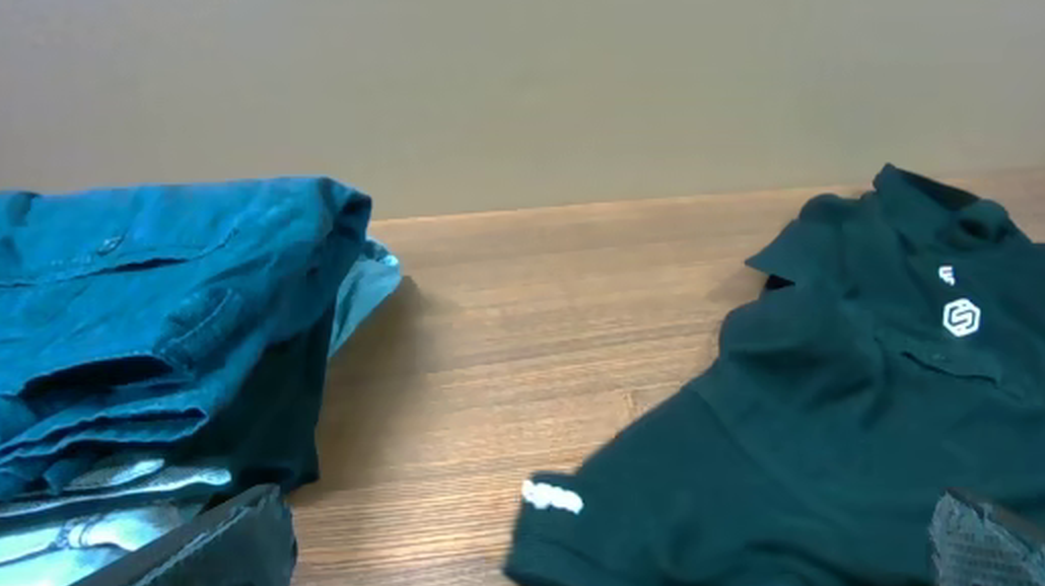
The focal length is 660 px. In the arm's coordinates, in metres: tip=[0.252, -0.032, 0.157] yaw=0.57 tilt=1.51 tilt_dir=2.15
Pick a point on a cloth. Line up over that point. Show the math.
Cloth: pixel (983, 361)
Spot straight below the gripper: below the image
Error right in the image ≈ 0.211 m
Error up in the image ≈ 0.245 m
Image right, in the arm's axes = (cos(yaw), sin(yaw)) = (cos(0.57), sin(0.57)) = (0.842, 0.540)
Image up, in the arm's axes = (-sin(yaw), cos(yaw)) = (-0.540, 0.842)
Move = error right × image right + error up × image up = 0.211 × (0.842, 0.540) + 0.245 × (-0.540, 0.842) = (0.045, 0.320) m
Target = tip + move = (0.252, -0.032) + (0.045, 0.320) = (0.297, 0.288) m
Distance to move = √(0.045² + 0.320²) = 0.323 m
Lined up before moving (within 0.02 m)? 0.323 ≥ 0.02, so no
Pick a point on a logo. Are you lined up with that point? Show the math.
Logo: pixel (960, 311)
Spot straight below the gripper: below the image
Error right in the image ≈ 0.216 m
Error up in the image ≈ 0.291 m
Image right, in the arm's axes = (cos(yaw), sin(yaw)) = (cos(0.57), sin(0.57)) = (0.842, 0.540)
Image up, in the arm's axes = (-sin(yaw), cos(yaw)) = (-0.540, 0.842)
Move = error right × image right + error up × image up = 0.216 × (0.842, 0.540) + 0.291 × (-0.540, 0.842) = (0.025, 0.362) m
Target = tip + move = (0.252, -0.032) + (0.025, 0.362) = (0.277, 0.330) m
Distance to move = √(0.025² + 0.362²) = 0.363 m
Lined up (within 0.02 m)? 0.363 ≥ 0.02, so no
